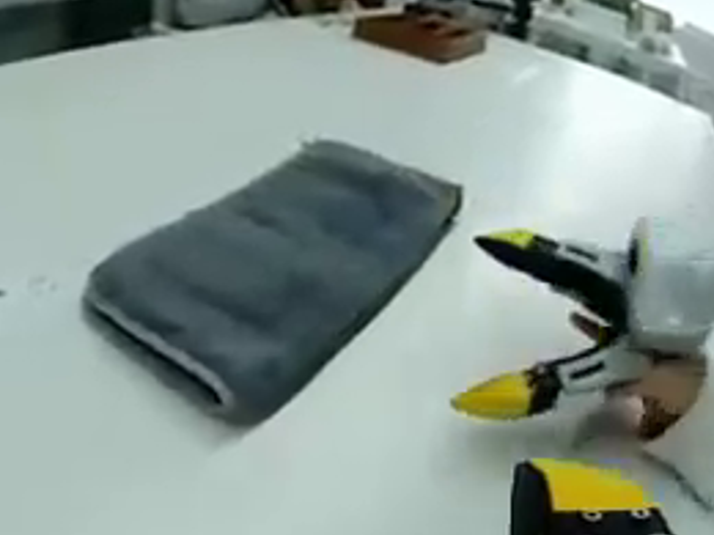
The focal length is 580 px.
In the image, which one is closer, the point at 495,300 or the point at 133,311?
the point at 133,311

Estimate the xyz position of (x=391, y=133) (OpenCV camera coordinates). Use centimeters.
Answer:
(5.3, -18.6, 80.9)

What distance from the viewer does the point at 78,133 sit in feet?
2.066

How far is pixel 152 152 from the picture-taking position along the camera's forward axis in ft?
2.037

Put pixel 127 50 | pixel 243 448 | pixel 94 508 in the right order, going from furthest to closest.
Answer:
1. pixel 127 50
2. pixel 243 448
3. pixel 94 508

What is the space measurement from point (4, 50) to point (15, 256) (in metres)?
2.429

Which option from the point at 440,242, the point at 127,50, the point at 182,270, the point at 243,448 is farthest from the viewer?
the point at 127,50

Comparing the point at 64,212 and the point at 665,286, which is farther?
the point at 64,212

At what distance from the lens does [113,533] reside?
0.253 m

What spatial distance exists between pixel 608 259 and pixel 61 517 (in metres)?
0.389

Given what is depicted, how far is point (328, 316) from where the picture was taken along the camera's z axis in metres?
0.401

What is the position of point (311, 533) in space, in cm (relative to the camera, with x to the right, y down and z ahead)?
(-1.6, 14.0, 28.6)

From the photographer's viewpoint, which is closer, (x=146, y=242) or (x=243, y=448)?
(x=243, y=448)

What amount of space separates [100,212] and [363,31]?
1.028m

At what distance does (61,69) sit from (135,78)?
0.136 m

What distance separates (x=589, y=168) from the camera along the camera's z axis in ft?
2.832

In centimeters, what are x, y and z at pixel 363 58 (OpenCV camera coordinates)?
(3.0, -43.1, 117.3)

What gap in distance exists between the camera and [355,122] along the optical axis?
2.687 feet

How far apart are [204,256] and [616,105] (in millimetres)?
1262

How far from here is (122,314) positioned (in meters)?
0.359

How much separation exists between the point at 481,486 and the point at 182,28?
1530mm

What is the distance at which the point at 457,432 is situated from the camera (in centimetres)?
37.0

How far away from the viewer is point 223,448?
317 mm
